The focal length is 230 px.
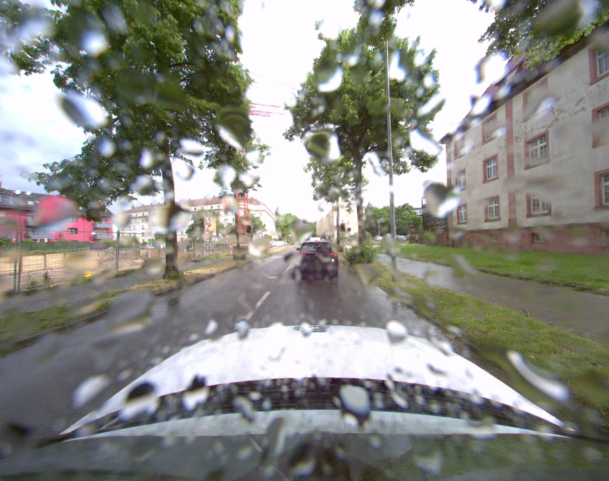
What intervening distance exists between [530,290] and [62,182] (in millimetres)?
13116

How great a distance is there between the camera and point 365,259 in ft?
41.8

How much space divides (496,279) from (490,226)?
1544cm

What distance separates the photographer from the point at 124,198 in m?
7.80

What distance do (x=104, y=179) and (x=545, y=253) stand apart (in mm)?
19961

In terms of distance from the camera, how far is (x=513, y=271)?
7.39m

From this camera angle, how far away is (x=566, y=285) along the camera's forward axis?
5628 mm

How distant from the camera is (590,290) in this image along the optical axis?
5119 mm

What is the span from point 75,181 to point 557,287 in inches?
540

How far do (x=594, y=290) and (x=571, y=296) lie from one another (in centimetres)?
45

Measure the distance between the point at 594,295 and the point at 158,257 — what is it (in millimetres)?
71783

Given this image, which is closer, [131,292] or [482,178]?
[131,292]

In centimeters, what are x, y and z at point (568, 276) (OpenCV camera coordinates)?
(690, 98, 606)

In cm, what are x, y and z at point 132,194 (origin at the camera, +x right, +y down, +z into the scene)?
(-626, -157, 808)

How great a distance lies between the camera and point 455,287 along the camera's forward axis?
6.31 m

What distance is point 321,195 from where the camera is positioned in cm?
2513

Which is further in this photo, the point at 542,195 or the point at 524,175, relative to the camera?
the point at 524,175

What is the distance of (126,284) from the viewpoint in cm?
829

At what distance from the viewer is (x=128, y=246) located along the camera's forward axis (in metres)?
62.6

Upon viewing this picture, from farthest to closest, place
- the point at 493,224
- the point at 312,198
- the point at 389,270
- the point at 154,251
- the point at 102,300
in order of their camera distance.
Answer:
the point at 154,251 → the point at 312,198 → the point at 493,224 → the point at 389,270 → the point at 102,300

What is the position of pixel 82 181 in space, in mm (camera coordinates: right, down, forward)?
(-6818, -1704, 6877)

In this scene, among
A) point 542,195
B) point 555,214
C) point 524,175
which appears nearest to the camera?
point 555,214

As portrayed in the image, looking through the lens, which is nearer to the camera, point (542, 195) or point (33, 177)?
point (33, 177)
